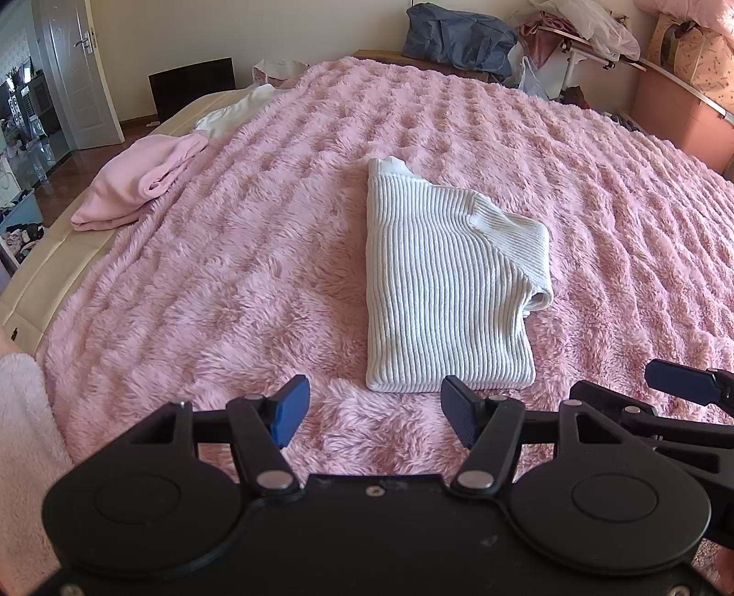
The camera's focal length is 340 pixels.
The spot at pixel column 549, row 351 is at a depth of 32 cm.
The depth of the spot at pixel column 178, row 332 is 31 cm.
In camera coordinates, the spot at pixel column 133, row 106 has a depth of 173 cm.
